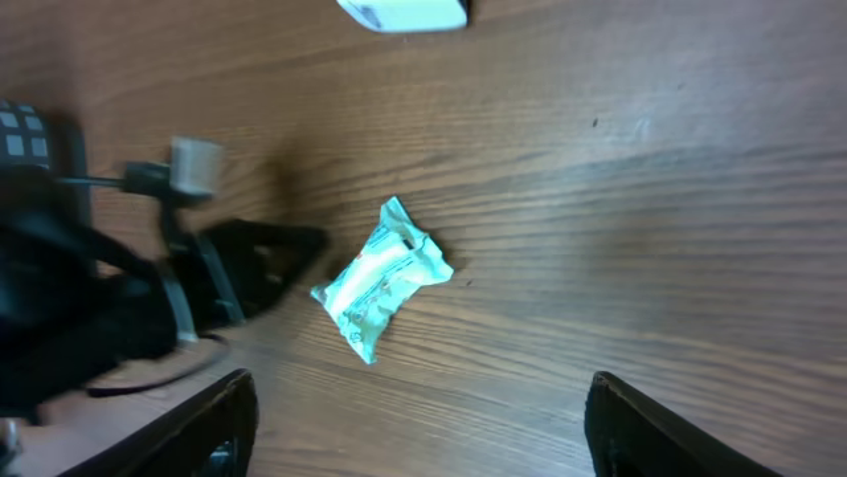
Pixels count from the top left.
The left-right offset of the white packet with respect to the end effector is 1.8 cm to the left.
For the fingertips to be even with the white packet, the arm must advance 22.5 cm.
